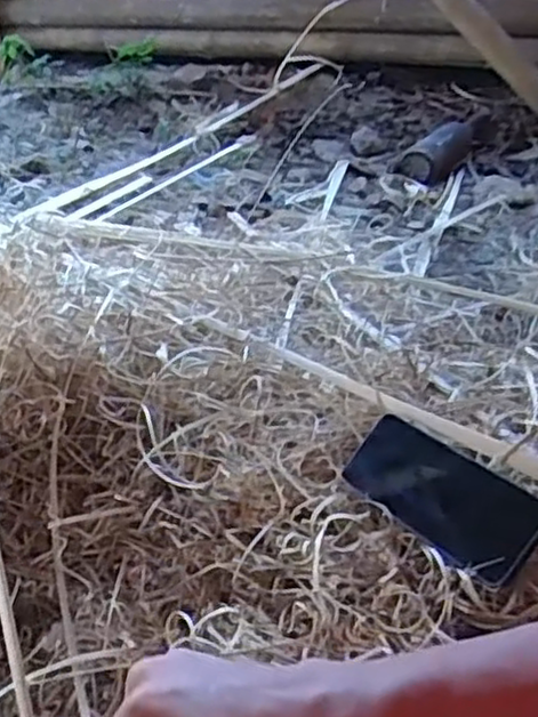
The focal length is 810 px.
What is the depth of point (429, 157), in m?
1.598
